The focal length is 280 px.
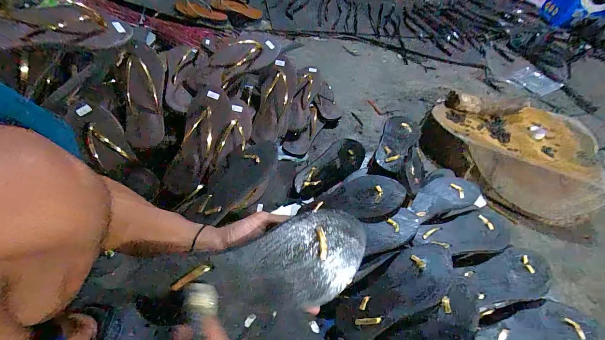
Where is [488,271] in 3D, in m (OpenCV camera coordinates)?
(0.362, 0.197, 0.536)

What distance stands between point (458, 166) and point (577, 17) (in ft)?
4.862

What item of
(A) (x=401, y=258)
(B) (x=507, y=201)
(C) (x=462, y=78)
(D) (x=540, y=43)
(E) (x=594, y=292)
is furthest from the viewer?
(D) (x=540, y=43)

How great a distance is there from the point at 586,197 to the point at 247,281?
2.776 feet

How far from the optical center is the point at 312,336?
0.478 m

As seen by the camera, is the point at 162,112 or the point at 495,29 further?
the point at 495,29

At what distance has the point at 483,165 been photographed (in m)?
0.744

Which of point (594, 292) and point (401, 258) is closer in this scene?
point (401, 258)

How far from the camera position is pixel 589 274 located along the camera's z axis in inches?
23.83

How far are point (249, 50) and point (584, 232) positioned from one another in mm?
902

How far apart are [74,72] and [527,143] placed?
109.5cm

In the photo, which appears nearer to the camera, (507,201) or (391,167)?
(391,167)

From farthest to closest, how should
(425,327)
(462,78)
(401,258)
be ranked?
(462,78) → (401,258) → (425,327)

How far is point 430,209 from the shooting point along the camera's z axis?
23.88 inches

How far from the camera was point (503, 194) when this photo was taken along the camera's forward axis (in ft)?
2.367

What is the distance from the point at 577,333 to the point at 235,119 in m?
0.744

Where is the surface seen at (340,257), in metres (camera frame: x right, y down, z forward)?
(0.073, 0.169, 0.532)

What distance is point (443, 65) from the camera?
1.248 meters

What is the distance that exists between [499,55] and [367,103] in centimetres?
88.3

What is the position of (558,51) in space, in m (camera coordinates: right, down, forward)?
(1.244, -0.573, 1.336)

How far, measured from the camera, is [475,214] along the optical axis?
2.023ft

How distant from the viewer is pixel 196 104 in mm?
610

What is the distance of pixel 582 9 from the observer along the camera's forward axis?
145.5cm
